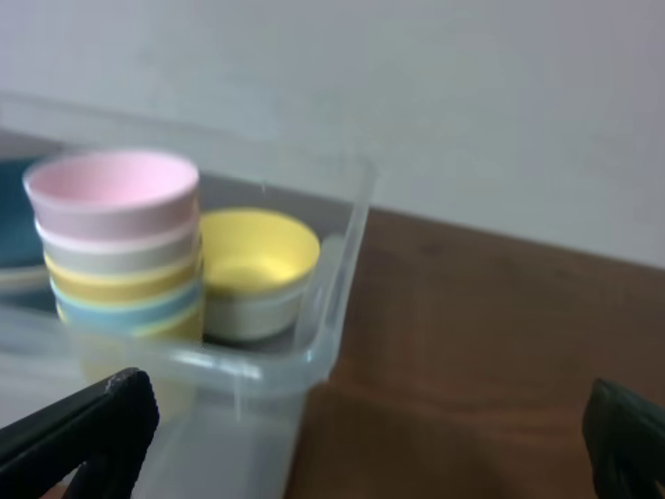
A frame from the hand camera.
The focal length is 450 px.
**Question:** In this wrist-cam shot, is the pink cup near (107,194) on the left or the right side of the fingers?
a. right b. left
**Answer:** b

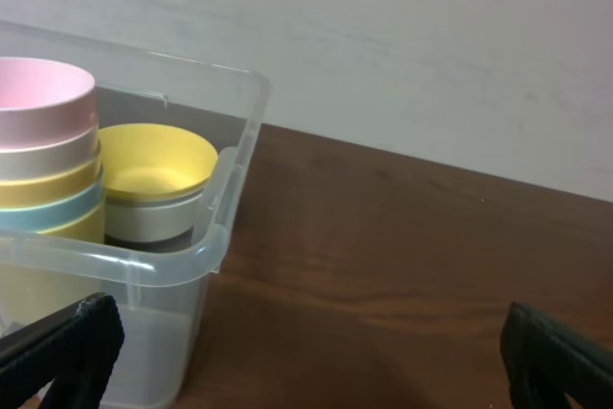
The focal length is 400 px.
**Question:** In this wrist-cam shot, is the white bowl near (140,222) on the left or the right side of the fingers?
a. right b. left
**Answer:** b

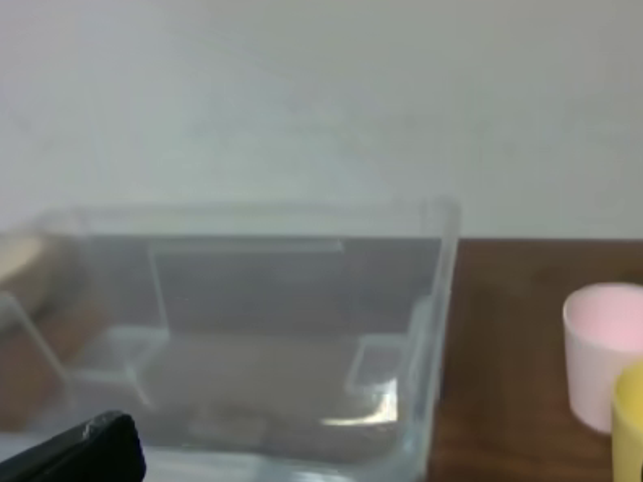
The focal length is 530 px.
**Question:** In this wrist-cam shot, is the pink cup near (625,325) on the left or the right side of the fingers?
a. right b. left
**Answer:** a

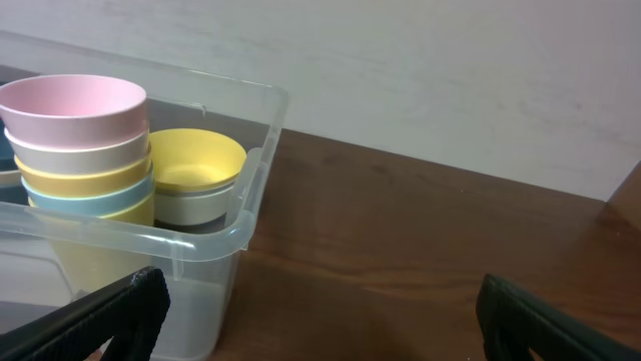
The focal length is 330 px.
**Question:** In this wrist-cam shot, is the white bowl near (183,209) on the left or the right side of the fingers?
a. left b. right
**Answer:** a

